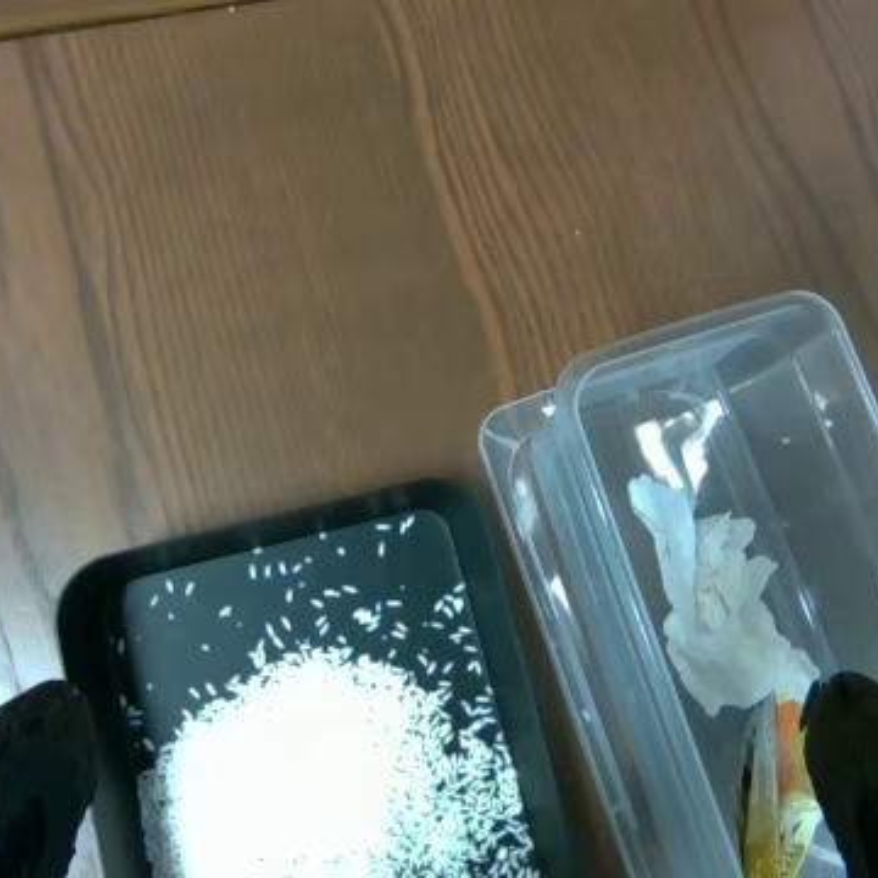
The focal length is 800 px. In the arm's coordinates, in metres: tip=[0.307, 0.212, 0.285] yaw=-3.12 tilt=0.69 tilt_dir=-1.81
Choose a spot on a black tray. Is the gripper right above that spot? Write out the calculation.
Black tray: at (123, 632)
Where the gripper would land: (314, 633)
Offset right in the picture ~ -0.087 m
Offset up in the picture ~ 0.000 m
Picture right, in the arm's axes = (cos(yaw), sin(yaw)) = (cos(-3.12), sin(-3.12)) = (-1.000, -0.022)
Picture up, in the arm's axes = (-sin(yaw), cos(yaw)) = (0.022, -1.000)
Move = offset right * picture right + offset up * picture up = -0.087 * (-1.000, -0.022) + 0.000 * (0.022, -1.000) = (0.087, 0.002) m
Target = tip + move = (0.307, 0.212) + (0.087, 0.002) = (0.394, 0.214) m
Length of the move = sqrt(0.087**2 + 0.002**2) = 0.087 m
Lined up (within 0.02 m)? 0.087 >= 0.02, so no
